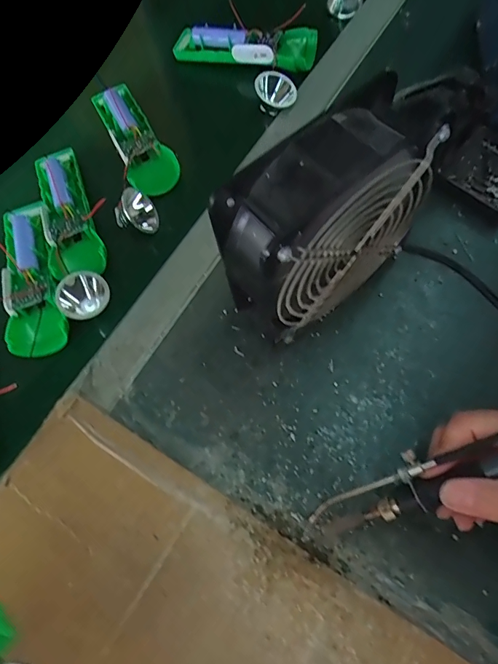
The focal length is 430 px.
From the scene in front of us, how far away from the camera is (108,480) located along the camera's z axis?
0.317 meters

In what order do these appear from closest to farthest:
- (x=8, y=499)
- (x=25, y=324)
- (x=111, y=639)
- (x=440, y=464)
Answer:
1. (x=440, y=464)
2. (x=111, y=639)
3. (x=8, y=499)
4. (x=25, y=324)

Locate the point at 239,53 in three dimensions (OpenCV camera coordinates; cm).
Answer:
(-0.9, -26.7, 41.4)

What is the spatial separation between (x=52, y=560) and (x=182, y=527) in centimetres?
9.1

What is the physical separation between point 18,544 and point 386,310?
0.325 metres

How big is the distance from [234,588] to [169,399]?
5.51 inches

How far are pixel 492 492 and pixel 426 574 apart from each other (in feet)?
0.299

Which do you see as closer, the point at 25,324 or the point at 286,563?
the point at 286,563

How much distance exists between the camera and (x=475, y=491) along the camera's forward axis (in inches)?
9.26

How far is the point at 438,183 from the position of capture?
0.363 metres

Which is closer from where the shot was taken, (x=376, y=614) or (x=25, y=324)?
(x=376, y=614)

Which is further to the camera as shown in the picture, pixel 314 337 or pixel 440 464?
pixel 314 337

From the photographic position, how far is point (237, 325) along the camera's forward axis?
358 mm

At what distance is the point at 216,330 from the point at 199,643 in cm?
21.7

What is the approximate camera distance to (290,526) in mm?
301

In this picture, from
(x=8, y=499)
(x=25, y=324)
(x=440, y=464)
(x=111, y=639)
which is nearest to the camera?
(x=440, y=464)

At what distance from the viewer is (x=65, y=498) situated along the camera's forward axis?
1.029ft

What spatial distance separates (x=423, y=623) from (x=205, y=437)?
185 millimetres

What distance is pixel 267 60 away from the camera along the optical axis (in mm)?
409

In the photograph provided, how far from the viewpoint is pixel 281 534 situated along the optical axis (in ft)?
0.977

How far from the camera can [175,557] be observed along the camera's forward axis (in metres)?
0.296

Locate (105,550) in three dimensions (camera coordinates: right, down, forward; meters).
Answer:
(-0.099, 0.152, 0.300)

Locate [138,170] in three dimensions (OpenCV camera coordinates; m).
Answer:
(-0.105, -0.154, 0.409)
